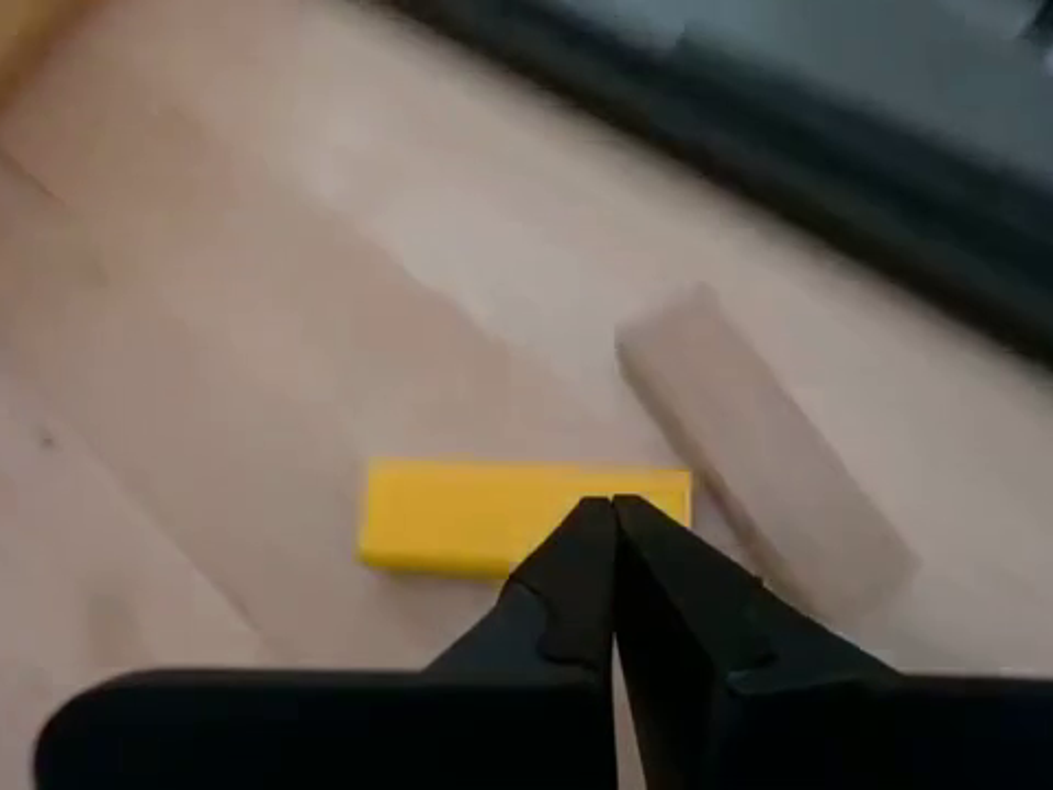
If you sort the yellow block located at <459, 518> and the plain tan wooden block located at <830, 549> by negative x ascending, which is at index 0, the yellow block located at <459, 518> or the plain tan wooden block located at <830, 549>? The plain tan wooden block.
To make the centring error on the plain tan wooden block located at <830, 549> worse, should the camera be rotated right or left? Left.
